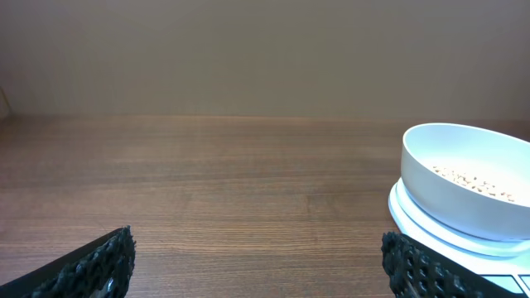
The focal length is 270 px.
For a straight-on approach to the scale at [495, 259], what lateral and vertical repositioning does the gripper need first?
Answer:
That's 23 centimetres to the right and 14 centimetres down.
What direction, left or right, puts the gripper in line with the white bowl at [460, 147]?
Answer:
Right.
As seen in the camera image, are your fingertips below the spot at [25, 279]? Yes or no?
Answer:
No.
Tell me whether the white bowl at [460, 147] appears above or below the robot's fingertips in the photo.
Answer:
In the photo, the white bowl at [460, 147] is above the robot's fingertips.
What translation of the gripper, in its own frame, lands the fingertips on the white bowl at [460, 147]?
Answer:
Measured from the fingertips in the gripper's own frame, the white bowl at [460, 147] lies 26 centimetres to the right, 8 centimetres down and 25 centimetres forward.
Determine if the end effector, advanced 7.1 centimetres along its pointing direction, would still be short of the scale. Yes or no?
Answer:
Yes
